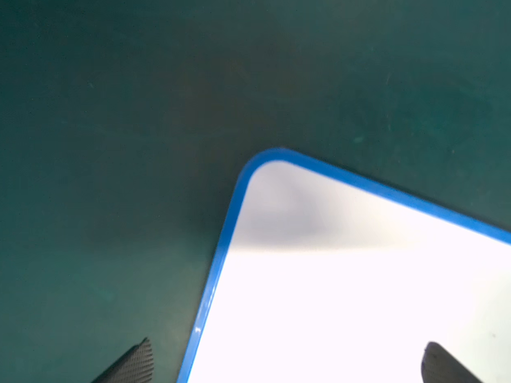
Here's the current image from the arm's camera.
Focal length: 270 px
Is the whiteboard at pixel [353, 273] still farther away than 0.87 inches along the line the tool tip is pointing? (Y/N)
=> Y
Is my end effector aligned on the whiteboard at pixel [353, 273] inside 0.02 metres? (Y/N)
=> N
